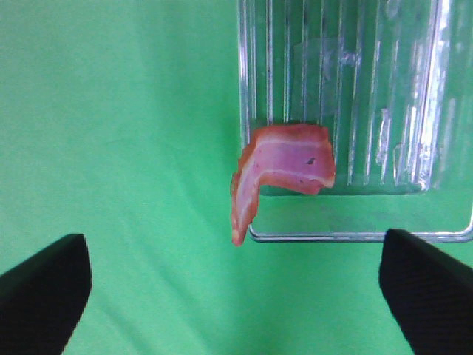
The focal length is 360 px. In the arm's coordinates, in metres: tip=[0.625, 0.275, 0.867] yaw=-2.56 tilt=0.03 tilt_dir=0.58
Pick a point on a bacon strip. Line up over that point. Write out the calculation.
Bacon strip: pixel (288, 157)
Going straight down, the gripper lands at: (236, 200)
Error right in the picture ≈ 0.034 m
Error up in the picture ≈ -0.010 m, after correcting for the viewing angle (in raw pixels, the point is above the landing spot)
Picture right, in the arm's axes = (cos(yaw), sin(yaw)) = (cos(-2.56), sin(-2.56)) = (-0.836, -0.549)
Picture up, in the arm's axes = (-sin(yaw), cos(yaw)) = (0.549, -0.836)
Move = error right · picture right + error up · picture up = 0.034 · (-0.836, -0.549) + (-0.010) · (0.549, -0.836) = (-0.034, -0.010) m
New position = tip + move = (0.625, 0.275) + (-0.034, -0.010) = (0.591, 0.265) m
Length of the move = √((-0.034)² + (-0.010)²) = 0.035 m
Lined up already (within 0.02 m)? 0.035 ≥ 0.02, so no
